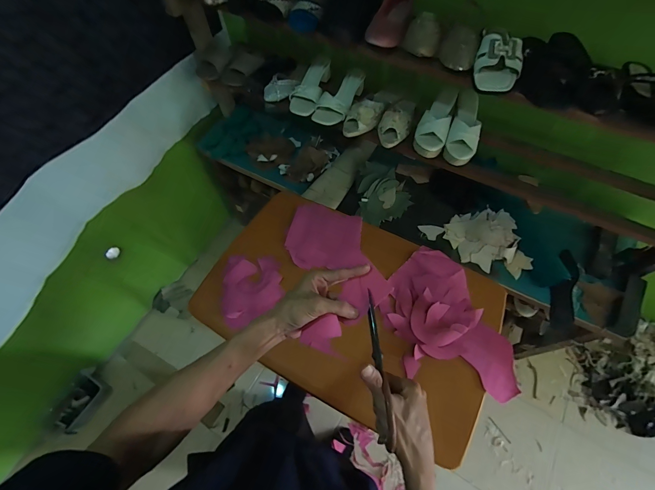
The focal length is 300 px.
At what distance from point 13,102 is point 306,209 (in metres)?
0.756

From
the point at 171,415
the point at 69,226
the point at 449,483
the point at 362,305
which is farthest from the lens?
the point at 449,483

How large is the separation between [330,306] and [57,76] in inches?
36.54

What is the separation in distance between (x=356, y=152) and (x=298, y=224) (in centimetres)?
36.4

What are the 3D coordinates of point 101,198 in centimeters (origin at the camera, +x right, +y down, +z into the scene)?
(-76.9, -15.8, 103.2)

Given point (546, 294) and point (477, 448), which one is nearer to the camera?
point (546, 294)

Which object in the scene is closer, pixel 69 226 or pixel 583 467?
pixel 69 226

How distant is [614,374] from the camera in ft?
4.318

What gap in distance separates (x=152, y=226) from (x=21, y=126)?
0.576 meters

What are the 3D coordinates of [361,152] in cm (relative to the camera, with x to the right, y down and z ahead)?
(12.0, -33.0, 108.2)

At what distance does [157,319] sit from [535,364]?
1.789m

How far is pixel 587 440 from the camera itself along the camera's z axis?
48.87 inches

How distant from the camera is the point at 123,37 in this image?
877 mm

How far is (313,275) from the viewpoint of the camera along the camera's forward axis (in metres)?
0.448

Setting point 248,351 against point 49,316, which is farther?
point 49,316

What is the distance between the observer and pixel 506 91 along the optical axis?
24.22 inches

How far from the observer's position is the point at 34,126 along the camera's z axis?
2.588 feet

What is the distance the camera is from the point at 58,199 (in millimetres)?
908

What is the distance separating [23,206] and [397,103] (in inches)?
43.33

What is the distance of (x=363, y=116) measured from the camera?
0.850 metres

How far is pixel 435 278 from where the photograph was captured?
0.814 meters

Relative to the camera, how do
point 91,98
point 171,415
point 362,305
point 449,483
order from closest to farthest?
point 171,415, point 362,305, point 91,98, point 449,483

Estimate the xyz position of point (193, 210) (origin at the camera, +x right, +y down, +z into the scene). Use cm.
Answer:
(-63.1, -16.0, 143.1)
